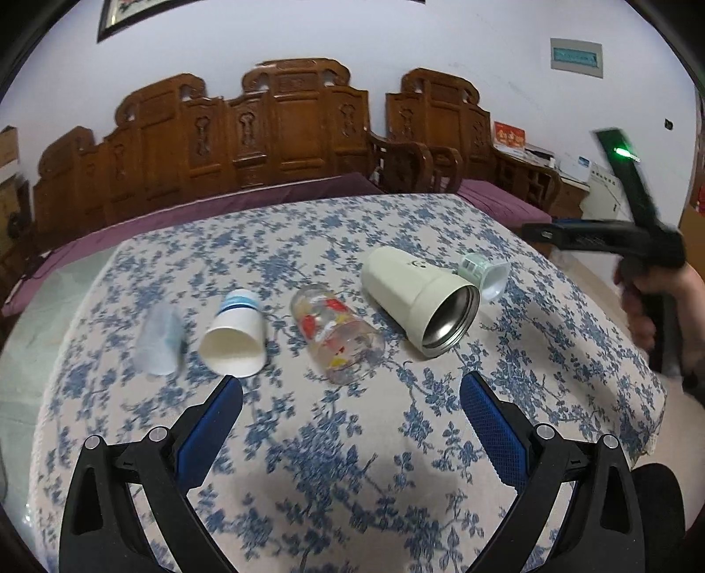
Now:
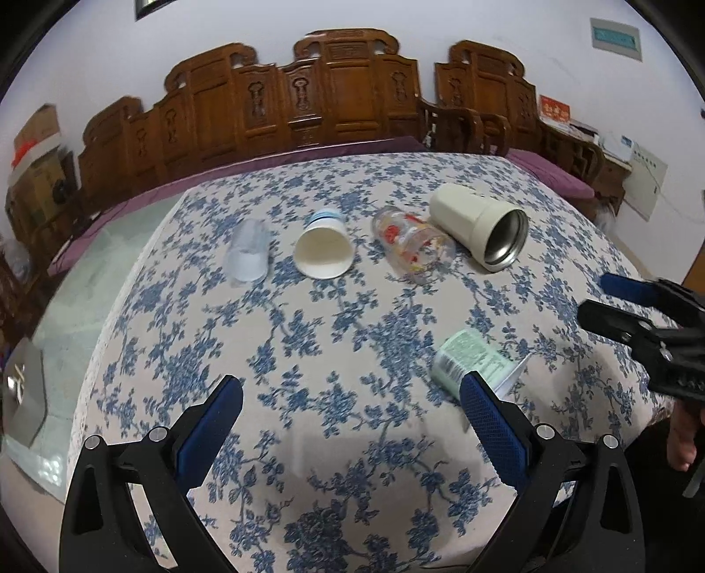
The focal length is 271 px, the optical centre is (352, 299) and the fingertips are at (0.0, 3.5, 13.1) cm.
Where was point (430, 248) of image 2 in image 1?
[355, 340]
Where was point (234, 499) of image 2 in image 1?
out of view
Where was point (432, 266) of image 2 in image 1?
[362, 355]
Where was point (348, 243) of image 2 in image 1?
[256, 343]
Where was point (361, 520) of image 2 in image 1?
out of view
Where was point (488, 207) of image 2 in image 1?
[428, 284]
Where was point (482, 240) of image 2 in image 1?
[420, 325]
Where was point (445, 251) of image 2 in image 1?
[376, 337]
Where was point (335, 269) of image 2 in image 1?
[249, 368]
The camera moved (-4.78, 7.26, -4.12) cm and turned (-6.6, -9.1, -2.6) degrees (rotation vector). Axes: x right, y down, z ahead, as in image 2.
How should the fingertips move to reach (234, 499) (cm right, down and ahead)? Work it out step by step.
In image 1: out of view, so can't triangulate
Depth by eye ≈ 15.9 cm
Right of the camera ≈ -9.6 cm
Down from the camera ≈ 16.1 cm
Offset = (right, down, depth) - fingertips = (-9.6, 16.1, 15.9) - (0.0, 3.5, 13.1) = (-9.6, 12.6, 2.8) cm
Is that point where the fingertips would close? no
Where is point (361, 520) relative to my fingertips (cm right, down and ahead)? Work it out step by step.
In image 1: out of view, so can't triangulate
Depth by eye ≈ 15.1 cm
Right of the camera ≈ 0.7 cm
Down from the camera ≈ 16.3 cm
Offset = (right, down, depth) - fingertips = (0.7, 16.3, 15.1) - (0.0, 3.5, 13.1) = (0.7, 12.8, 2.0) cm
Is that point where the fingertips would close? no
